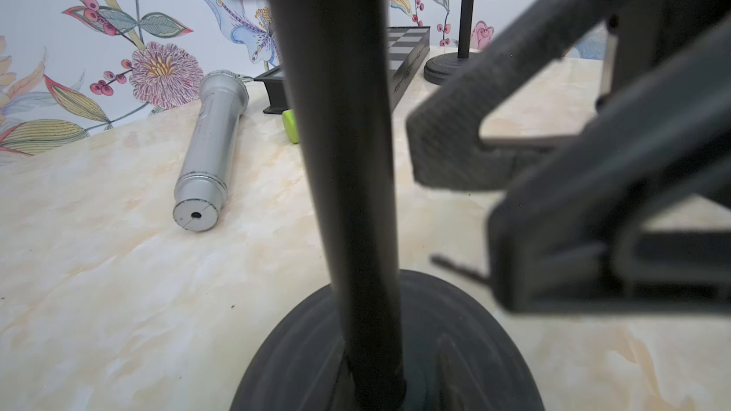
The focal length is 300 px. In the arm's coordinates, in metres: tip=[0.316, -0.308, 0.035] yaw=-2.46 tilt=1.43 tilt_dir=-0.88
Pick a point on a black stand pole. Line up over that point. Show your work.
Black stand pole: at (441, 65)
Where the gripper would land: (397, 373)
Gap right in the image: about 0.066 m
Gap up in the image: about 0.392 m
Image right, in the arm's axes = (cos(yaw), sin(yaw)) = (cos(-2.46), sin(-2.46)) = (-0.777, -0.630)
Image up, in the arm's axes = (-sin(yaw), cos(yaw)) = (0.630, -0.777)
Move = gap right * image right + gap up * image up = 0.066 * (-0.777, -0.630) + 0.392 * (0.630, -0.777) = (0.196, -0.346) m
Goal = tip + move = (0.316, -0.308) + (0.196, -0.346) = (0.512, -0.654) m
Distance to move = sqrt(0.196^2 + (-0.346)^2) = 0.398 m
Lined up before moving (within 0.02 m)? 0.398 >= 0.02, so no
